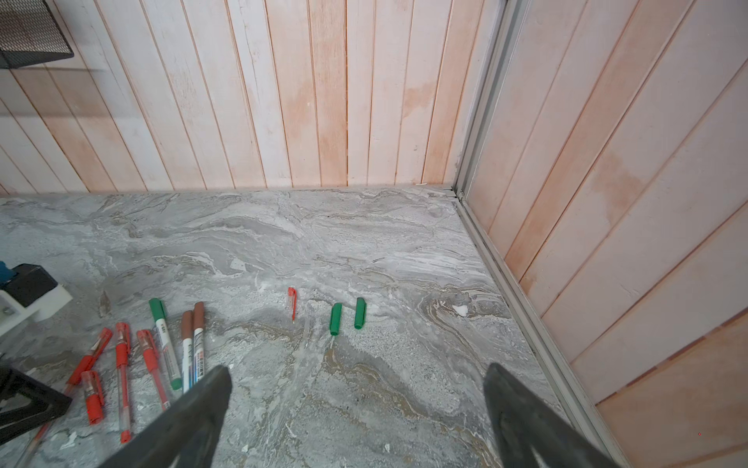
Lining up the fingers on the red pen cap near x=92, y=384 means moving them 299 millimeters to the left and 194 millimeters down.
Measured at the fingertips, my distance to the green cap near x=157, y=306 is 393 millimeters.
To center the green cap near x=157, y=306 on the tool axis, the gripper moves 276 millimeters to the left and 168 millimeters down.
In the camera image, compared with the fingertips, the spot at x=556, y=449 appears lower.
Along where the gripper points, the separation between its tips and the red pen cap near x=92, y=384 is 133 millimeters.
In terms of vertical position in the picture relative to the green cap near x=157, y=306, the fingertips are further down.
